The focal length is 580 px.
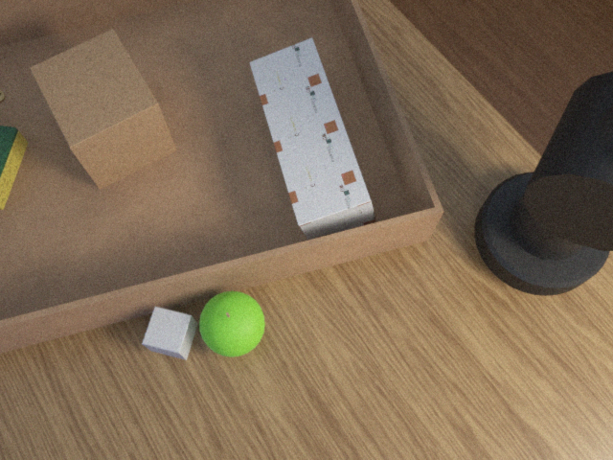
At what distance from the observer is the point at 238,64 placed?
27.97 inches

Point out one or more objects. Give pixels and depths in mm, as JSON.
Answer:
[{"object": "box", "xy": [104, 108], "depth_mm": 576}, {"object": "block", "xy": [170, 333], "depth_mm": 548}]

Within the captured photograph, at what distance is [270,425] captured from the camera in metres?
0.554

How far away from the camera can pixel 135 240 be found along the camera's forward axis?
62.2 centimetres

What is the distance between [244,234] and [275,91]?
0.155m

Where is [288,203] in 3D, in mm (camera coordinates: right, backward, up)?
(-20, -639, 29)

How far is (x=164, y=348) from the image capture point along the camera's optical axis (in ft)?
1.781

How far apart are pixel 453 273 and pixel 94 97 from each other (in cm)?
41.1

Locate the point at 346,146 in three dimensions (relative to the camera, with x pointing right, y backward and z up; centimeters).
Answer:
(3.9, -57.7, 8.3)

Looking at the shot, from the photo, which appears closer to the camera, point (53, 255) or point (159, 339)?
point (159, 339)

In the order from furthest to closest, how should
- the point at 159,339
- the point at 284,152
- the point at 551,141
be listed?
the point at 284,152 > the point at 159,339 > the point at 551,141

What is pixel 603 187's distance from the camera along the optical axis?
0.421 meters

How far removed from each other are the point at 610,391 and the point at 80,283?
53.7 centimetres

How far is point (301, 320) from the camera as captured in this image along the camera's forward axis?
59.2 centimetres

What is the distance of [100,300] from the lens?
52.2cm

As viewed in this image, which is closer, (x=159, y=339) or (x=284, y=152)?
(x=159, y=339)

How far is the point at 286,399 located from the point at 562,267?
29.7 cm

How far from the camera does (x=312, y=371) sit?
22.56 inches
